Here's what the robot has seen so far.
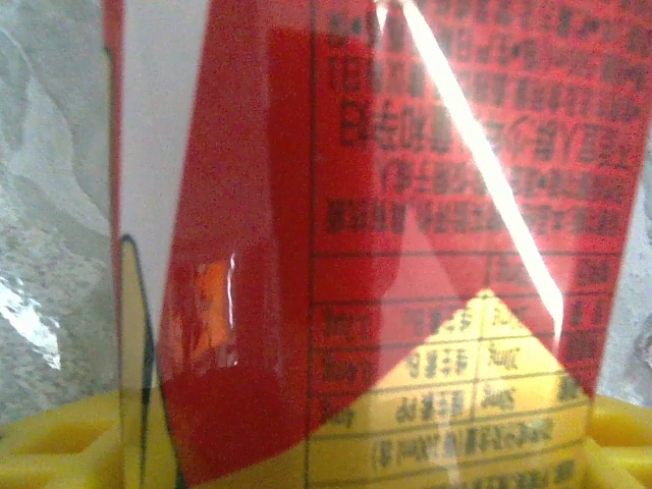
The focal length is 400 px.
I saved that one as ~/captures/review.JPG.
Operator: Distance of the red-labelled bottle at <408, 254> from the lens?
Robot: ~0.046 meters
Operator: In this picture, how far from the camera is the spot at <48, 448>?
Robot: ~0.065 meters
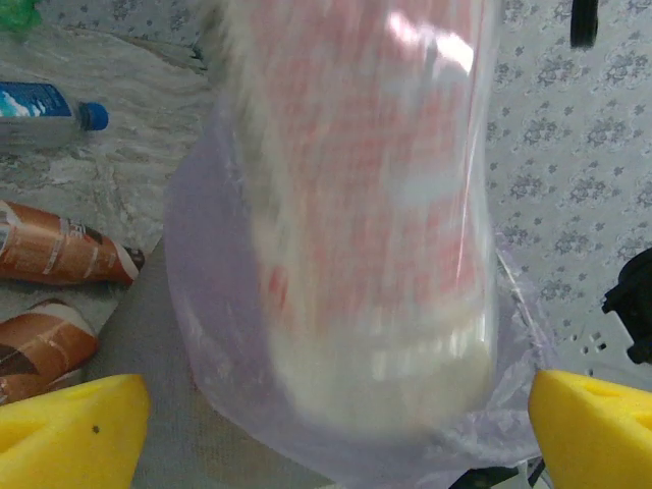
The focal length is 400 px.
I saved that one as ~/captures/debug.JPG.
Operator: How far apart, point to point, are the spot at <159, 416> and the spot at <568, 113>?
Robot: ~0.645 meters
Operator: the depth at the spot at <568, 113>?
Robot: ~0.586 meters
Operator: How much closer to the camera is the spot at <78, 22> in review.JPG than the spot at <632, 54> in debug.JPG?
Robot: 0.458 meters
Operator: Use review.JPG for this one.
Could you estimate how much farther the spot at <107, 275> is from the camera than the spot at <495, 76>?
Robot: ~0.042 meters
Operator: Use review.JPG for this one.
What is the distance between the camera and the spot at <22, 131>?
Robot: ~0.079 meters
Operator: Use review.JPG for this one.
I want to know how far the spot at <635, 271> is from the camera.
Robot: ~0.133 meters
